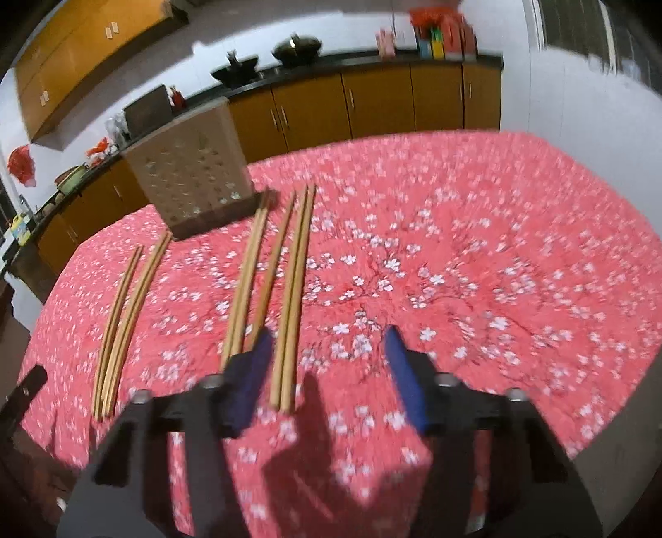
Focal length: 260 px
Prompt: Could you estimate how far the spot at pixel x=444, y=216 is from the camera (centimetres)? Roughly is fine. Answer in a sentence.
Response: The spot at pixel x=444, y=216 sits 23 centimetres from the camera.

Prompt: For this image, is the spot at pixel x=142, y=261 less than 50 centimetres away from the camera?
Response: Yes

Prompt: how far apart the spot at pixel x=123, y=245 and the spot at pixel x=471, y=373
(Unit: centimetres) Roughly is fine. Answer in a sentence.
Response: The straight-line distance between the spot at pixel x=123, y=245 and the spot at pixel x=471, y=373 is 51 centimetres.

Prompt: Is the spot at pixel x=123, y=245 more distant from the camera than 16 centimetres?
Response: Yes

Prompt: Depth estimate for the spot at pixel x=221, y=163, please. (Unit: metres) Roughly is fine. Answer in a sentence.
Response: From the viewpoint of this photo, the spot at pixel x=221, y=163 is 0.25 metres away.

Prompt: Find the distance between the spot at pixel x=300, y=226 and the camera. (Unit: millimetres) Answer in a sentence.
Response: The z-distance from the camera to the spot at pixel x=300, y=226 is 251 millimetres.

